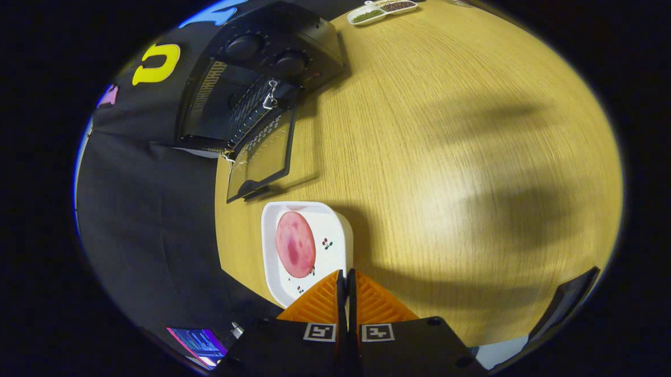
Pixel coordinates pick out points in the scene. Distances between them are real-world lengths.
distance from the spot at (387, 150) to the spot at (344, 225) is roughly 3.3 inches
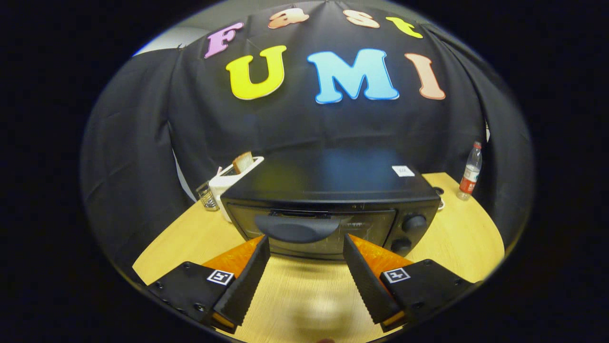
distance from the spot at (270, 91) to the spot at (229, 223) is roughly 23.8 inches
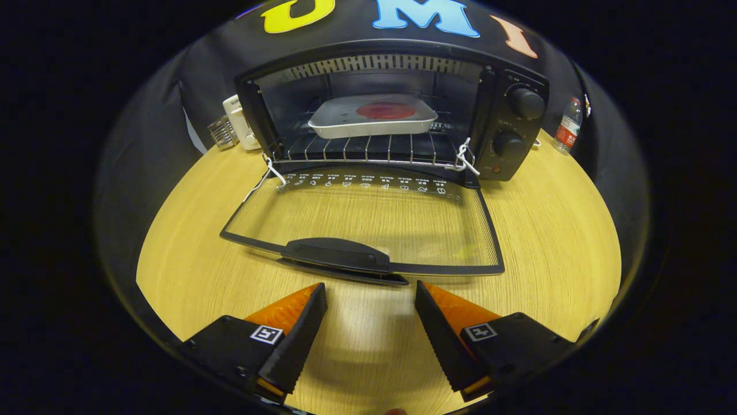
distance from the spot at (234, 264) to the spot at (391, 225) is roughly 7.4 inches
